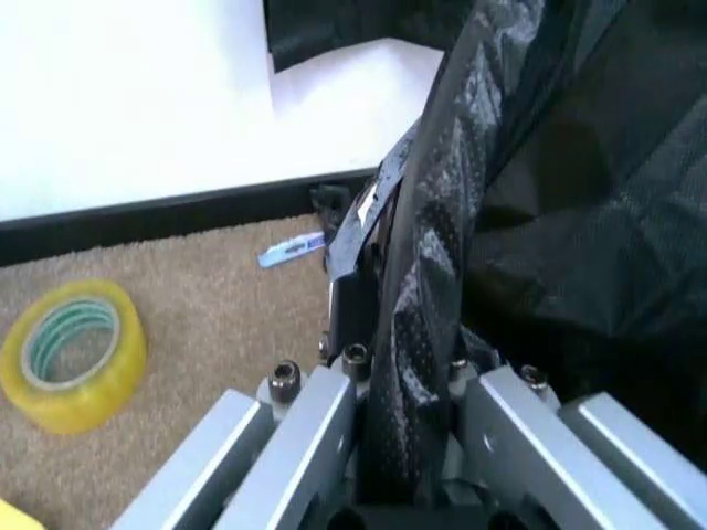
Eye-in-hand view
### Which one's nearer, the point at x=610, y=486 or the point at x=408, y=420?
The point at x=610, y=486

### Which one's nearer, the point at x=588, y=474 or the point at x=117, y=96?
The point at x=588, y=474

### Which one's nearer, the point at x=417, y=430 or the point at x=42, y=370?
The point at x=417, y=430

